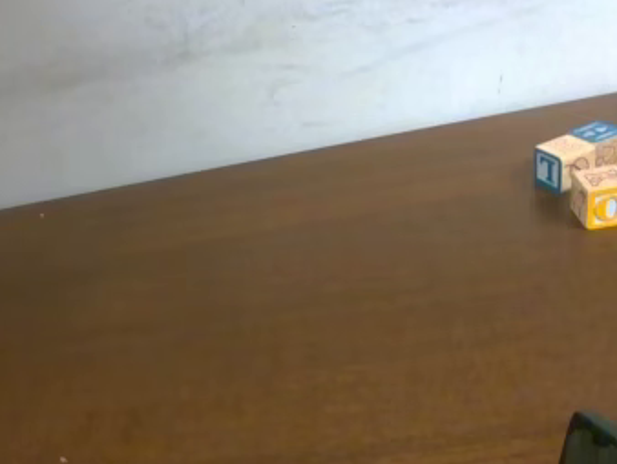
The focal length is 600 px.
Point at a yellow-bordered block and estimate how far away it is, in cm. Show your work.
Pixel: (605, 194)
Edges: (604, 167), (604, 227)
Apparent size = 227 - 167 = 60 px
Real size ≈ 4.0 cm
Depth = focal length × real size / apparent size = 600 × 4.0 / 60 = 40.0 cm
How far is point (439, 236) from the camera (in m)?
0.433
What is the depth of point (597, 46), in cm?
55.5
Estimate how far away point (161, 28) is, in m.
0.574
